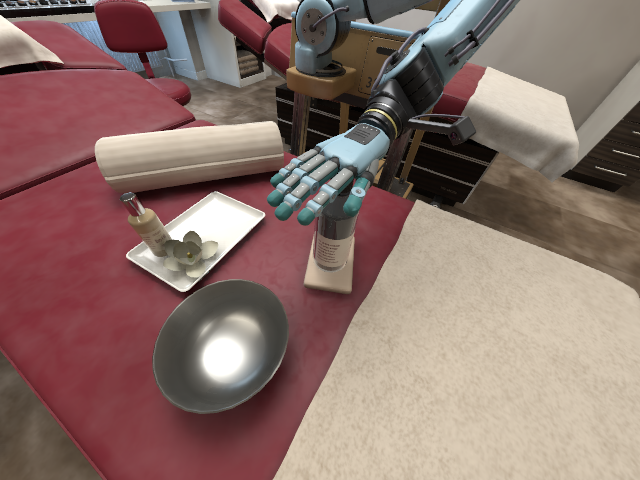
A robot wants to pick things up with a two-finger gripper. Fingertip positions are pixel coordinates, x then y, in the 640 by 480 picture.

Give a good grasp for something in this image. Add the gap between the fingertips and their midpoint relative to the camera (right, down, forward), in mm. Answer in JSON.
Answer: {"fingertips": [[120, 219], [157, 209]], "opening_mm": 54, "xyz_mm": [-300, -43, 391]}

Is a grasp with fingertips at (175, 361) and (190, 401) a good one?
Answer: No

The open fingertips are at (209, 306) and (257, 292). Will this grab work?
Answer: No

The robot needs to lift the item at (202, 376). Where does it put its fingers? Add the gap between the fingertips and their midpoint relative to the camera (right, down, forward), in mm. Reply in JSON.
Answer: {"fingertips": [[233, 368], [236, 421]], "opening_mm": 58, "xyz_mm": [-107, 192, 296]}

